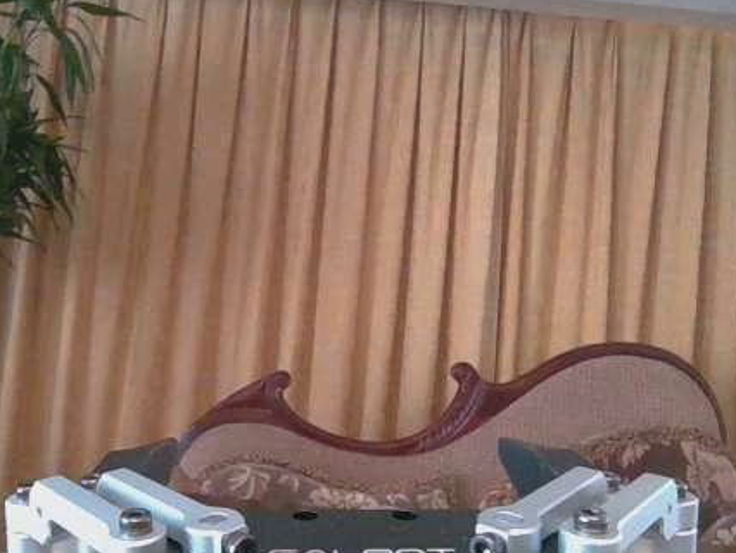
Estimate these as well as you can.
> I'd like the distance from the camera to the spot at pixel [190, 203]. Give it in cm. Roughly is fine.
260 cm.
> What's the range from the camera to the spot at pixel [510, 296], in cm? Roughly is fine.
270 cm.
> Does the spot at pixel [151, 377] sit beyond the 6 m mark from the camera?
No.
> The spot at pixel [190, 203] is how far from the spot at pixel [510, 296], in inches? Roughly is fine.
51 in.
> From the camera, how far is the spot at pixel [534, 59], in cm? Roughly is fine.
280 cm.
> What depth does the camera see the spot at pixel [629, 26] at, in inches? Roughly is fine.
113 in.
